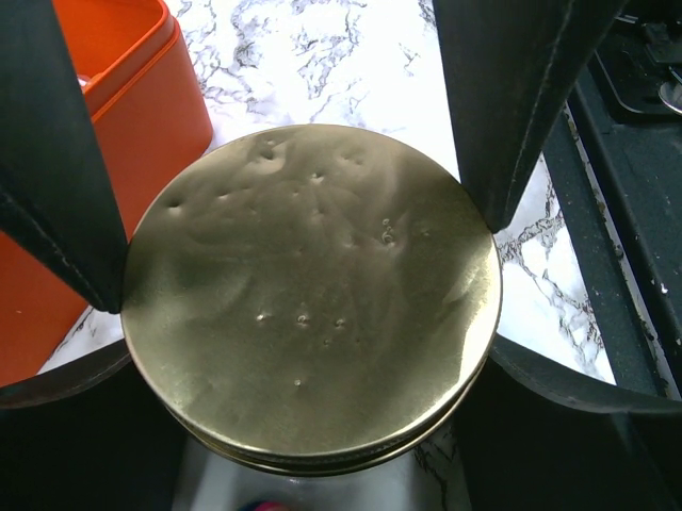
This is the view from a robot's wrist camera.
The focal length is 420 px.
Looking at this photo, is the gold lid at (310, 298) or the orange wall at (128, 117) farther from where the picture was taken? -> The orange wall
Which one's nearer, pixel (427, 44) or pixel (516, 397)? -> Pixel (516, 397)
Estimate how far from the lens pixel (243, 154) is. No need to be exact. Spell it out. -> One hundred four millimetres
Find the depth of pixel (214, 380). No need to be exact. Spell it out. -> Seventy-six millimetres
